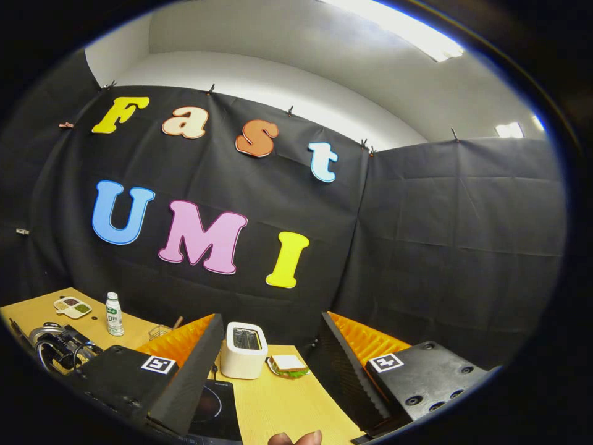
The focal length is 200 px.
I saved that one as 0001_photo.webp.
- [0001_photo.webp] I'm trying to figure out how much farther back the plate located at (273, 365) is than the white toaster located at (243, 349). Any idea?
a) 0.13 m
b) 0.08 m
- b)
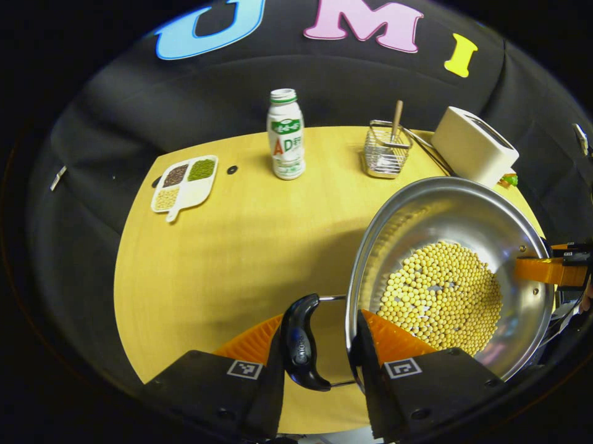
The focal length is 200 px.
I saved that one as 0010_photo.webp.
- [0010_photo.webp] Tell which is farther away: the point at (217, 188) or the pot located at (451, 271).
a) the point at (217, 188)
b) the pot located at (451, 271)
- a)
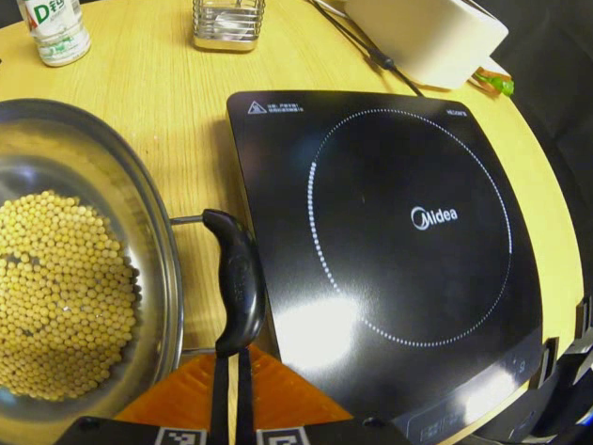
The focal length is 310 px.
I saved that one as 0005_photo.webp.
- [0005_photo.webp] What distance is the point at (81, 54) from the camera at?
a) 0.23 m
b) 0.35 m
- a)
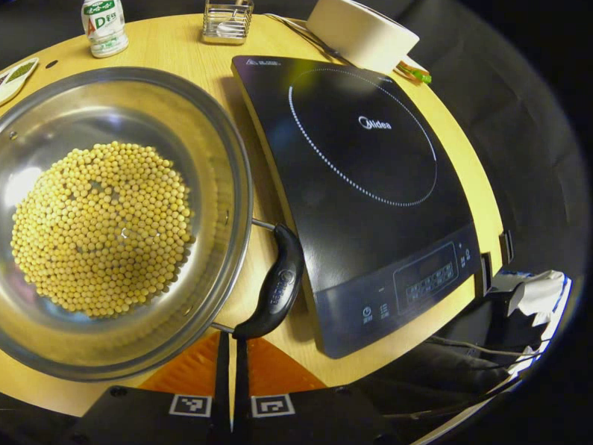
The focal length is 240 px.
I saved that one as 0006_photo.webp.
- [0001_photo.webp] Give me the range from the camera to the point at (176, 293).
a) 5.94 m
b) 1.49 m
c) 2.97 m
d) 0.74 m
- d)
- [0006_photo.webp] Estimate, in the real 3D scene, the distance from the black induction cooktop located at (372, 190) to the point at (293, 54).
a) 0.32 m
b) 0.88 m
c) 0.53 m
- a)
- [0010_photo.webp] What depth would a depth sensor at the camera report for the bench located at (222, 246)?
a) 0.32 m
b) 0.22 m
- a)
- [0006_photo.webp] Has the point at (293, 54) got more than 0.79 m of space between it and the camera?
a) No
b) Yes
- a)
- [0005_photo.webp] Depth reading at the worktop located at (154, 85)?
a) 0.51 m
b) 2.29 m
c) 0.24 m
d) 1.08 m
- c)
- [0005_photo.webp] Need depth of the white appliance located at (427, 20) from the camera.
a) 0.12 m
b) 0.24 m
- b)
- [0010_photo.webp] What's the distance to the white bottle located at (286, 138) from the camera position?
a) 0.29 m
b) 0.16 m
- a)
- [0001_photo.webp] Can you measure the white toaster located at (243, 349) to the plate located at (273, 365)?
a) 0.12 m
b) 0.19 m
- b)
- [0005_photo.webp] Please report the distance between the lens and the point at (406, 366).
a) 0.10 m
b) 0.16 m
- b)
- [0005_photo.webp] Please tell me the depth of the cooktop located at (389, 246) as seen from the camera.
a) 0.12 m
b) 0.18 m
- b)
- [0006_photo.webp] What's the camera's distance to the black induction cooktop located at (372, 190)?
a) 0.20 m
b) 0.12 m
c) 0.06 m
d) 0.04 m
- a)
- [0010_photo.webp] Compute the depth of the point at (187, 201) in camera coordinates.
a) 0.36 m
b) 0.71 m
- a)
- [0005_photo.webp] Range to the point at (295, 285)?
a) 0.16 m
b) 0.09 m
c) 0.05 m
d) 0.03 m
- a)
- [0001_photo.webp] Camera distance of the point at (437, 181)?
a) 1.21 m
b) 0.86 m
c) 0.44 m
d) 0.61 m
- b)
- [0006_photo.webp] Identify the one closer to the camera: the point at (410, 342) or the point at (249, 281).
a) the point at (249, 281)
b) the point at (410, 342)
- a)
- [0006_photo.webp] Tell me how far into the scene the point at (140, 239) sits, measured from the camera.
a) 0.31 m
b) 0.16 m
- b)
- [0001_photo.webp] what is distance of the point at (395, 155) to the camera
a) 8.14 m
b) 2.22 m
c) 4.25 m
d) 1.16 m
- d)
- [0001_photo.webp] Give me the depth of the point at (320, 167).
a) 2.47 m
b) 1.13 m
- b)
